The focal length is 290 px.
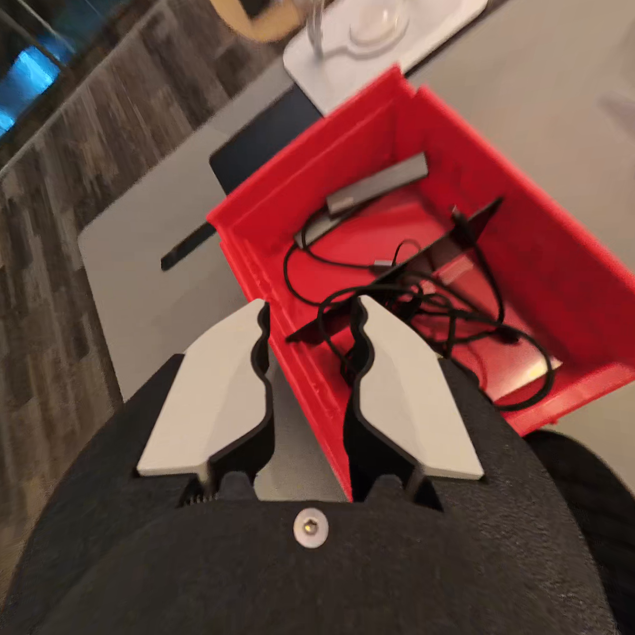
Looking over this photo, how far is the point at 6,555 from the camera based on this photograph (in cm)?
142.4

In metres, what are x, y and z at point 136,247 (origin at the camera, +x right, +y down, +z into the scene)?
(-0.278, -0.106, 0.451)

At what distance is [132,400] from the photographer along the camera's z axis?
0.247 ft

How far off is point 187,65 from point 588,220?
85.12 inches

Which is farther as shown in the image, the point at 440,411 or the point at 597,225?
the point at 597,225

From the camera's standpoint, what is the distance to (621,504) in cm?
21.1

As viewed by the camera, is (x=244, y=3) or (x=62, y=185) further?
(x=62, y=185)

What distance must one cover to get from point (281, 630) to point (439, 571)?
0.024 meters

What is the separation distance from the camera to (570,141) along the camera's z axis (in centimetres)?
28.7

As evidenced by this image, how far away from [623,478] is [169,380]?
330mm

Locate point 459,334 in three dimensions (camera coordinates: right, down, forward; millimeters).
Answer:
(135, 17, 281)

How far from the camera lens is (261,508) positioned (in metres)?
0.051

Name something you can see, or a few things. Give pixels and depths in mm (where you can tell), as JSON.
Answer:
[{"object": "black divider", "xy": [440, 251], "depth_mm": 250}, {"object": "black mat", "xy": [260, 159]}, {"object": "red bin", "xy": [571, 273], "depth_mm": 202}, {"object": "grey hub", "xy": [378, 186], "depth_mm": 295}]

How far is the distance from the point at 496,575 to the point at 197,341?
0.298 ft

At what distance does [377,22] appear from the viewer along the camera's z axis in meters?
0.375

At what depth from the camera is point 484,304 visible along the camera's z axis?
0.922 ft

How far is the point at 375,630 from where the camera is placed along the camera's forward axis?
3.9 centimetres

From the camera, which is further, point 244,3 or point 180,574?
point 244,3
